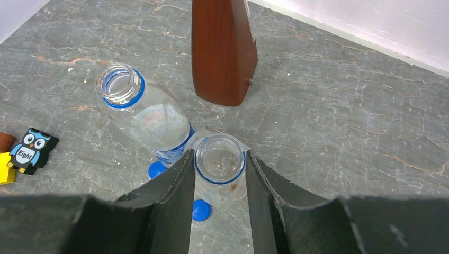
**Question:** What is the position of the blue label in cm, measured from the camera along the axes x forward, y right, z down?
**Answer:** (24.5, -5.8, 3.1)

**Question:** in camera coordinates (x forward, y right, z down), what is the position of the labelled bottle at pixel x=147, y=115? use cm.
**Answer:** (17.5, -5.8, -1.0)

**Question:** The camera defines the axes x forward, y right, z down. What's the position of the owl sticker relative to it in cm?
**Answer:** (36.7, -31.5, 4.2)

